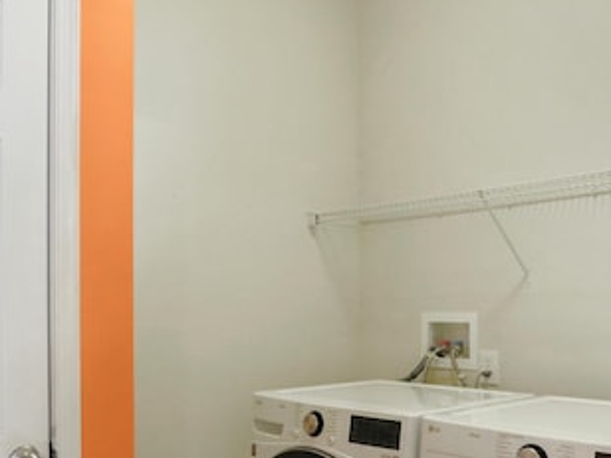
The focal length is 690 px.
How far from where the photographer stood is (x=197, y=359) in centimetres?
233

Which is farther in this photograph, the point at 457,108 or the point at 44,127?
the point at 457,108

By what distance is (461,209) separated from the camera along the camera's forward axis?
2.60 metres

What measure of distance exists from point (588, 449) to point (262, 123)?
5.52 feet

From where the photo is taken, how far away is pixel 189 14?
97.2 inches

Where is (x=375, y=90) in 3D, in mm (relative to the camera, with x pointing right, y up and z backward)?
(277, 554, -2952)

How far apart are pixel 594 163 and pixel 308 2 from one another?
4.18 ft

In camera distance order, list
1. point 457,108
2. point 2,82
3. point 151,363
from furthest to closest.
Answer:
point 457,108, point 151,363, point 2,82

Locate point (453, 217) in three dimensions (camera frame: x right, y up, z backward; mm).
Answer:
(536, 32, -2628)

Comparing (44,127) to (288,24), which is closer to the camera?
(44,127)

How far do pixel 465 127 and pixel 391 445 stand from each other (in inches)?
52.2

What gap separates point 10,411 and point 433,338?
1706 mm

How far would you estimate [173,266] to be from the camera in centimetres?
231

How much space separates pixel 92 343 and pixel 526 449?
0.96 metres

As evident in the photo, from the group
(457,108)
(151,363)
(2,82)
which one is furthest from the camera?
(457,108)

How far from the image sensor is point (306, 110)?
2820 mm

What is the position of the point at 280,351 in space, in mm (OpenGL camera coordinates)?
(-98, -475, -2600)

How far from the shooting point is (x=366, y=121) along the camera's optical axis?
298cm

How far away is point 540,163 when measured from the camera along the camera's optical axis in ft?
7.91

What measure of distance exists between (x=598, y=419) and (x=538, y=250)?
79 centimetres

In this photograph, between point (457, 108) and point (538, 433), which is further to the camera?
point (457, 108)

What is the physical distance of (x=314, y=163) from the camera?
2.82m

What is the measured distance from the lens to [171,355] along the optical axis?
2261 mm
